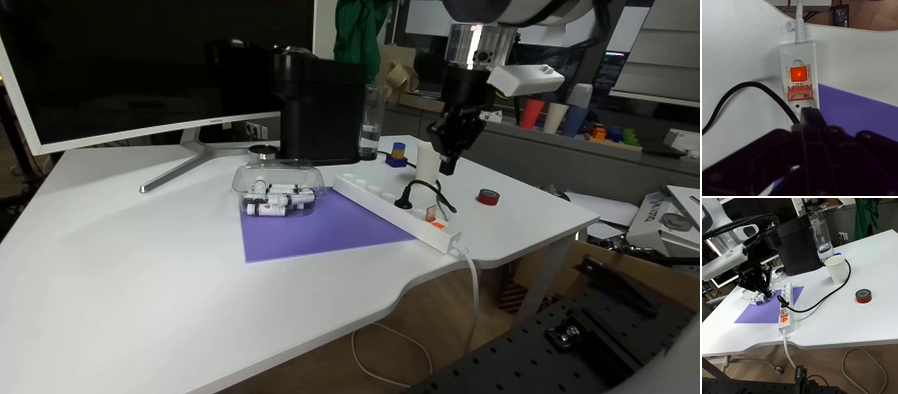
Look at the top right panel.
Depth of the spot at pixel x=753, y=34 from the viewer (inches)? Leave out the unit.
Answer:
11.1
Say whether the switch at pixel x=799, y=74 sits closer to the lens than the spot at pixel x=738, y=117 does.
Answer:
yes
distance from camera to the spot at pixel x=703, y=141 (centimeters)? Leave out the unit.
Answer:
34.6
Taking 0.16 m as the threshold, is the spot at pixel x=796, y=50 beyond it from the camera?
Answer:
yes
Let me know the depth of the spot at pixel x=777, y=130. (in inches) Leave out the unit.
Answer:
4.8
